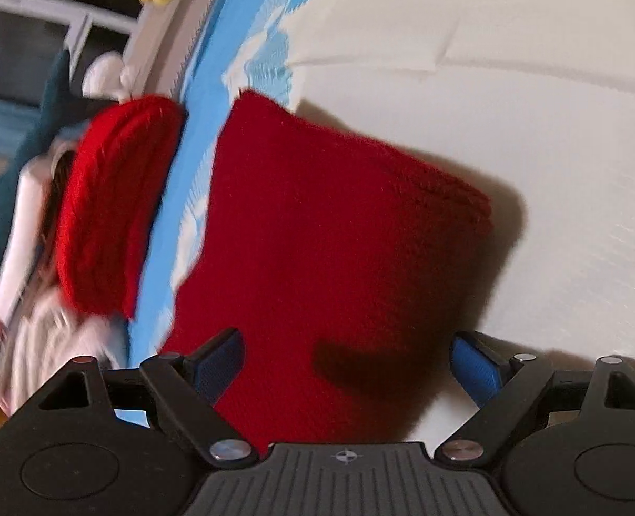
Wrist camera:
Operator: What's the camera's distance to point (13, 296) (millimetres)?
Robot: 919 millimetres.
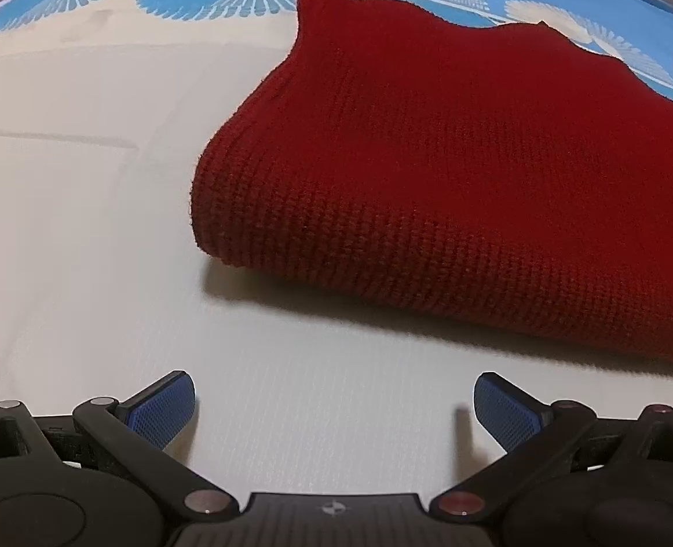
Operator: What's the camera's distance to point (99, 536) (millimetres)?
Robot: 47 millimetres.
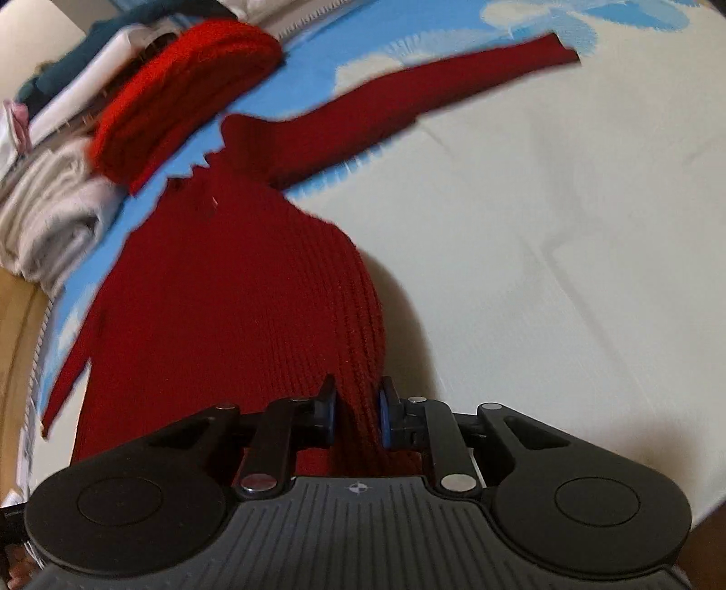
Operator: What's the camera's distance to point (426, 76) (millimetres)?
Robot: 357 millimetres.
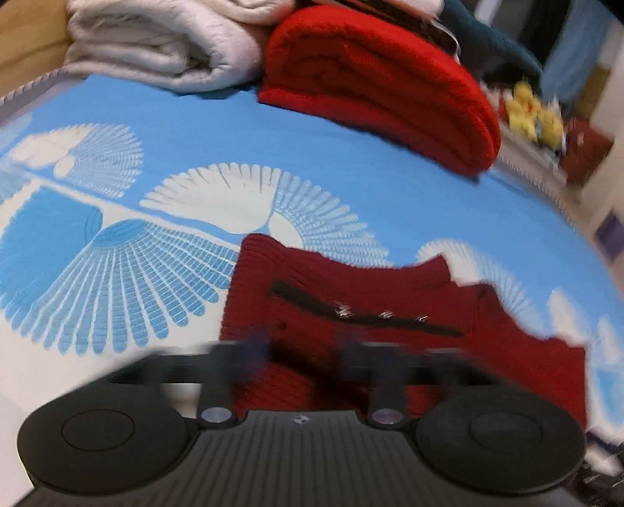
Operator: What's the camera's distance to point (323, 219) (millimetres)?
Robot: 331 millimetres.
